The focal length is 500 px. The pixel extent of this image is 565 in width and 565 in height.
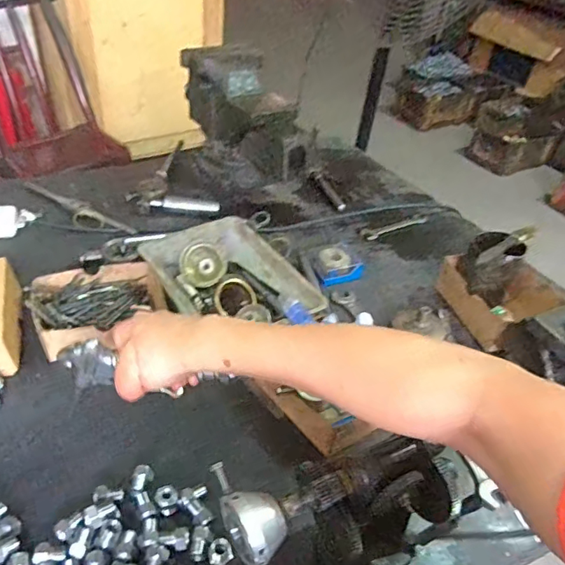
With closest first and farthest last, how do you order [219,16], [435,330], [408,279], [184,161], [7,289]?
[7,289]
[435,330]
[408,279]
[184,161]
[219,16]

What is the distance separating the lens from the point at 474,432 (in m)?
0.295

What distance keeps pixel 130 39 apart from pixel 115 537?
197.7 centimetres

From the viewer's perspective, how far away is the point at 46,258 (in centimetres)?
85.1

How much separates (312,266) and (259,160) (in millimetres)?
306

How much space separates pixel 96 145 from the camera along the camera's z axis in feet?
5.848

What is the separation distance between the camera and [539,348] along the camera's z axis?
0.649 meters

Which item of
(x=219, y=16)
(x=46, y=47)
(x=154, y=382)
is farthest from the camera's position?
(x=219, y=16)

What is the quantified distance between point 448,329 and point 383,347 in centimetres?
48.2

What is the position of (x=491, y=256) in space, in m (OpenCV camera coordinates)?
(0.301, -0.029, 0.782)

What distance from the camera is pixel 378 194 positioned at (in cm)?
110.0

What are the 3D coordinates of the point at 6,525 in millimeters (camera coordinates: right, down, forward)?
(-268, 234, 431)

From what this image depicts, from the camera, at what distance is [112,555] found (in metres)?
0.430

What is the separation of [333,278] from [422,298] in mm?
150

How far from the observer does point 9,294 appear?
2.119 ft

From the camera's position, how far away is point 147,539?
443 mm

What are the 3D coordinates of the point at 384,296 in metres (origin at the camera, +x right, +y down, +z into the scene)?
(0.163, 0.031, 0.849)

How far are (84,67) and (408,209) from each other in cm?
148.3

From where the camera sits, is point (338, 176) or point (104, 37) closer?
point (338, 176)

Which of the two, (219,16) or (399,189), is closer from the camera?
(399,189)

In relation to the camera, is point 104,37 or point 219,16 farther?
point 219,16

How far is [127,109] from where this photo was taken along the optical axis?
208.7cm

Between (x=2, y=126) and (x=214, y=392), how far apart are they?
5.239ft
